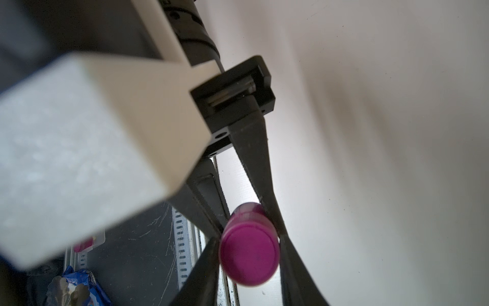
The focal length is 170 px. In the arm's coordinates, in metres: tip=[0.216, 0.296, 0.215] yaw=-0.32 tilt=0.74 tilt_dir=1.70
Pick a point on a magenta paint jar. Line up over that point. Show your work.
Magenta paint jar: at (248, 247)
Where the gripper would land: (246, 248)
Error right in the image ≈ 0.006 m
Error up in the image ≈ 0.004 m
Image right, in the arm's axes = (cos(yaw), sin(yaw)) = (cos(-0.32), sin(-0.32)) = (0.949, -0.315)
Image up, in the arm's axes = (-sin(yaw), cos(yaw)) = (0.315, 0.949)
Move = error right × image right + error up × image up = 0.006 × (0.949, -0.315) + 0.004 × (0.315, 0.949) = (0.007, 0.002) m
New position = tip + move = (0.216, 0.296) + (0.007, 0.002) = (0.223, 0.298) m
Length of the move = √(0.007² + 0.002²) = 0.007 m
Lined up before the move (within 0.02 m)? 0.007 < 0.02, so yes
